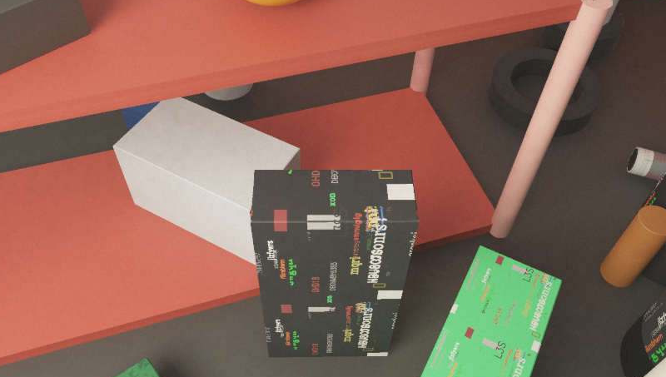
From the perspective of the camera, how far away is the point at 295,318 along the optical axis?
1.350 ft

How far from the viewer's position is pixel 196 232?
51.1cm

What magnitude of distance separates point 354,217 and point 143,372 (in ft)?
0.671

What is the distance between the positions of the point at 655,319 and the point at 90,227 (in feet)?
1.477

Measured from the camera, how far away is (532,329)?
0.395m

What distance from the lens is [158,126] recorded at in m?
0.489

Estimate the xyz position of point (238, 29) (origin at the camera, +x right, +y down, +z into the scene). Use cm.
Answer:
(-5.2, -8.7, 33.1)

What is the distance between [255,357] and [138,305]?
101 mm

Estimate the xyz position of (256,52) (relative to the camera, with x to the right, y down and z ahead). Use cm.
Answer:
(-4.0, -7.2, 31.9)

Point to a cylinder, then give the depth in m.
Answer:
(638, 245), 0.466 m

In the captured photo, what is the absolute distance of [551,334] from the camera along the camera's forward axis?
0.481 m

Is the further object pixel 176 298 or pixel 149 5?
pixel 176 298

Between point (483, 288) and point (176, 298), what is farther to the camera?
point (176, 298)

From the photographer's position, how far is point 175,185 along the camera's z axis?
0.469m

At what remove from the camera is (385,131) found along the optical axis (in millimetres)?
600

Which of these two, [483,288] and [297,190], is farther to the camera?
[483,288]

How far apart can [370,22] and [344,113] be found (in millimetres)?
277

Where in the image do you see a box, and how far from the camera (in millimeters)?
(200, 170), 462 millimeters

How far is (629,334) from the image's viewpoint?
0.465m
